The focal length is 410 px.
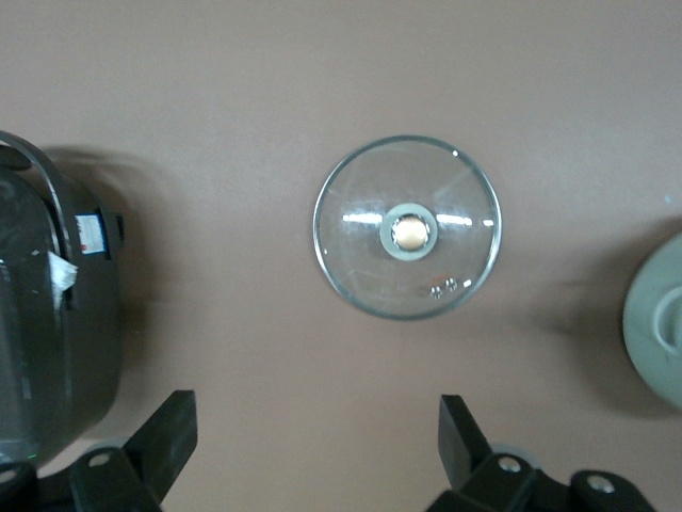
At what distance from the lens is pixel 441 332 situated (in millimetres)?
556

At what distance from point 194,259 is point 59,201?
181 mm

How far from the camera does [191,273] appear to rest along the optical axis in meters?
0.567

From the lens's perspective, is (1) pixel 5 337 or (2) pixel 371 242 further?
(2) pixel 371 242

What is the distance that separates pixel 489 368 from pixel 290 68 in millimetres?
474

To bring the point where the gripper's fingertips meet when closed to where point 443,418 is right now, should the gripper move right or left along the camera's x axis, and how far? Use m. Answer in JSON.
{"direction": "right", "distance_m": 0.045}

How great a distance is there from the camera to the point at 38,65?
543mm

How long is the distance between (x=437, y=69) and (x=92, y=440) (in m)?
0.711

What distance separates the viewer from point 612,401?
0.553 m

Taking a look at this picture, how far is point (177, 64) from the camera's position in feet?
1.750

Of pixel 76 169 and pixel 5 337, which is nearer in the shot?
pixel 5 337

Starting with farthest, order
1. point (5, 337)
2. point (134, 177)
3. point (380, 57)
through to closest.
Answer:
1. point (134, 177)
2. point (380, 57)
3. point (5, 337)

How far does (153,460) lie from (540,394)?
1.833ft

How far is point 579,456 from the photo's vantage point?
0.564 m

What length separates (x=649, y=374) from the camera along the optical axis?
1.626 ft

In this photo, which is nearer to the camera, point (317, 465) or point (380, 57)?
point (380, 57)

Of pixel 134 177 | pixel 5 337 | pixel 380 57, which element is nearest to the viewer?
pixel 5 337

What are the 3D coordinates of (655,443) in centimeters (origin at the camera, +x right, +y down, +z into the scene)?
(42.2, 24.7, 55.6)

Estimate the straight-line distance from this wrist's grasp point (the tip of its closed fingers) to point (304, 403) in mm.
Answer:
440

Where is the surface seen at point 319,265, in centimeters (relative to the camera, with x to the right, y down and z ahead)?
(-3.4, 0.6, 55.5)

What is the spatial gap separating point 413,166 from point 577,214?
8.58 inches

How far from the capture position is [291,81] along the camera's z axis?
52.8 cm

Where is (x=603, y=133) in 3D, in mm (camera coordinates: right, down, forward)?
(325, -159, 513)

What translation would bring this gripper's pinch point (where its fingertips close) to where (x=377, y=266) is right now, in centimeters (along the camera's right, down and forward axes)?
(5.5, -5.5, 38.6)

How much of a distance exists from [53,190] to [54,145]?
0.634ft

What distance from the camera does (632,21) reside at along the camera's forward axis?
19.54 inches

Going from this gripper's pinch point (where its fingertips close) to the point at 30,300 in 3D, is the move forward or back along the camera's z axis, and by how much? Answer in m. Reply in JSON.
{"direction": "forward", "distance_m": 0.230}
